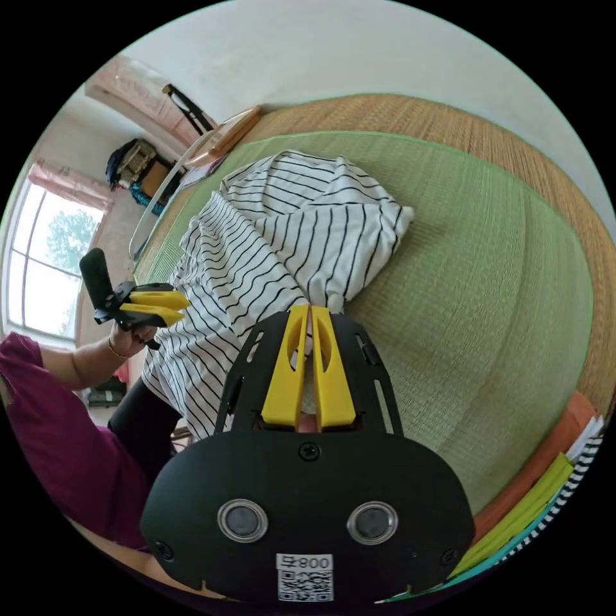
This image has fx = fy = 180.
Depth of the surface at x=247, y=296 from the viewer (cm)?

26 cm, roughly.

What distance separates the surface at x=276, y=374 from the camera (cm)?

It's about 7 cm away.

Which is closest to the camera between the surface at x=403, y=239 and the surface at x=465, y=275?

Looks like the surface at x=465, y=275.

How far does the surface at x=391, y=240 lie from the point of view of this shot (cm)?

That's 19 cm.

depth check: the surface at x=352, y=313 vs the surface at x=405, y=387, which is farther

It would be the surface at x=352, y=313.

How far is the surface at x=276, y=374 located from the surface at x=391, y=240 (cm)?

My estimate is 19 cm.

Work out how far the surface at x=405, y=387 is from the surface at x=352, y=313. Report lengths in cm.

About 11 cm, straight-line.

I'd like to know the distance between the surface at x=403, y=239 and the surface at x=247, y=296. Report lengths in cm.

23 cm

